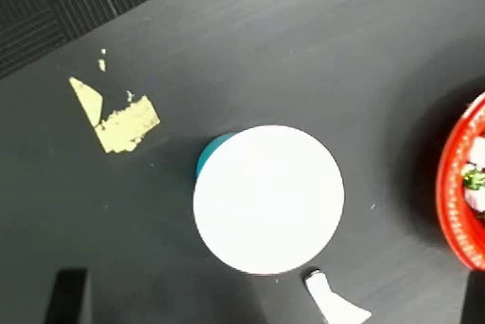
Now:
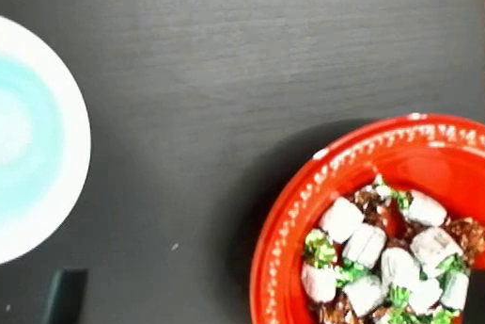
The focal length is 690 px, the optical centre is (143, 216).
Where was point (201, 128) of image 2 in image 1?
[367, 123]
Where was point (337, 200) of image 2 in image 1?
[476, 140]
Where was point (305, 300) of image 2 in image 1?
[472, 213]
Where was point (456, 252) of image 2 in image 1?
out of view
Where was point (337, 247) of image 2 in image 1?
out of view
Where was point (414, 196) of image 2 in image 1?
out of view
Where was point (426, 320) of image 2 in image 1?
out of view
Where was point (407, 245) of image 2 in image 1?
out of view
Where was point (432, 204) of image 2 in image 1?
out of view
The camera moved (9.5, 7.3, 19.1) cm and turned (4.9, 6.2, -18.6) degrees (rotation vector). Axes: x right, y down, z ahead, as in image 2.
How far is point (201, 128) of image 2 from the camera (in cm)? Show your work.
Same point in image 1: (367, 123)
Lens distortion: small
Corrected for the turn = (367, 123) rotated by (-4.9, -6.2, 18.6) degrees = (295, 245)
Parallax in y = 245 - 128 = 117 px
Pixels from centre = 245 - 216 = 29 px
Depth = (focal length · move down - pixels from centre · move ahead) / parallax = (690 · 7.3 - 29 · 19.1) / 117 = (5037 - 553.9) / 117 = 4483.1 / 117 = 38.3 cm
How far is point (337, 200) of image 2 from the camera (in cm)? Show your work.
Same point in image 1: (476, 140)
Lens distortion: small
Corrected for the turn = (476, 140) rotated by (-4.9, -6.2, 18.6) degrees = (387, 294)
Parallax in y = 294 - 200 = 94 px
Pixels from centre = 294 - 216 = 78 px
Depth = (focal length · move down - pixels from centre · move ahead) / parallax = (690 · 7.3 - 78 · 19.1) / 94 = (5037 - 1489.8) / 94 = 3547.2 / 94 = 37.7 cm
